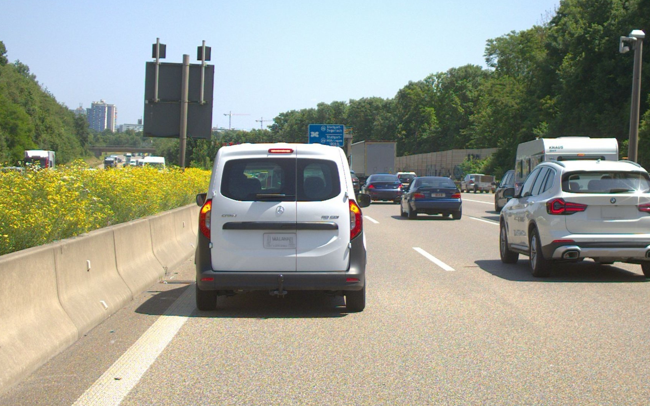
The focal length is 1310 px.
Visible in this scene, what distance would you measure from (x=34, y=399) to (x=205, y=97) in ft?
87.0

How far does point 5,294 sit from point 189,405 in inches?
66.1

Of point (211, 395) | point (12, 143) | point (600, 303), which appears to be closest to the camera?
point (211, 395)

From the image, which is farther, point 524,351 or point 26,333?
point 524,351

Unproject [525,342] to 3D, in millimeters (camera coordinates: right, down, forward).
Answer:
(1778, 1236, 11615)

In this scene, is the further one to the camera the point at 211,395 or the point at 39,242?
the point at 39,242

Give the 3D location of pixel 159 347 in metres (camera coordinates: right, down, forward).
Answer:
(-1.40, 1.22, 11.10)

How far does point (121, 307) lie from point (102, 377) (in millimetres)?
3826

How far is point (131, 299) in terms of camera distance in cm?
1407

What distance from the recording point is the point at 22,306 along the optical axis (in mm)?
9703

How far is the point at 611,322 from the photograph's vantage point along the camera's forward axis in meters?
13.3

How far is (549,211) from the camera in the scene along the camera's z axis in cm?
1827

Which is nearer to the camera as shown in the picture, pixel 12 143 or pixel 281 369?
pixel 281 369

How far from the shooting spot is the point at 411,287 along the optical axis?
55.7ft

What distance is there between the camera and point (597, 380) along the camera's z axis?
9618 mm

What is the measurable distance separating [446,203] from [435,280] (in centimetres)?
2225

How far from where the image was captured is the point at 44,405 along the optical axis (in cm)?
833

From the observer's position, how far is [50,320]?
412 inches

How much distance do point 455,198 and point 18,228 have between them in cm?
2988

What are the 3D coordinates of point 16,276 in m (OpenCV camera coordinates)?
(-2.25, 0.53, 9.56)

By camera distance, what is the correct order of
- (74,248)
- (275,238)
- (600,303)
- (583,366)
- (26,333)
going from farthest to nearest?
(600,303) > (275,238) > (74,248) > (583,366) > (26,333)

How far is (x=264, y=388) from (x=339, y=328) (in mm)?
3600

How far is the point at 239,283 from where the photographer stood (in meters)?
12.9
